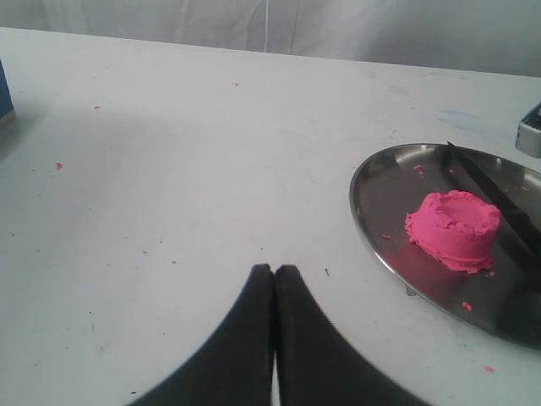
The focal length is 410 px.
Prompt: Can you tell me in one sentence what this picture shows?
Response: A white tabletop with small specks on it holds a dark round pan-like dish with a bright pink lump and a dark utensil in it, while the dark tips of a gripper poke in from the bottom.

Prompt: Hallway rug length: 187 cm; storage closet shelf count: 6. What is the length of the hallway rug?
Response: 187 cm

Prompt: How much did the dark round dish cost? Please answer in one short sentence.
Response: I can't tell its price from the photo.

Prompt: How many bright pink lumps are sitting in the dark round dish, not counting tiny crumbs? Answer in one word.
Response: One

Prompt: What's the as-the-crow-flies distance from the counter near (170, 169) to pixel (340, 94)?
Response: 30.6 centimeters

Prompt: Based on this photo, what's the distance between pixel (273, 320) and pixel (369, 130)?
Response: 46.2 centimeters

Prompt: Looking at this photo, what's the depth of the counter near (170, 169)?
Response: 40.7 centimeters

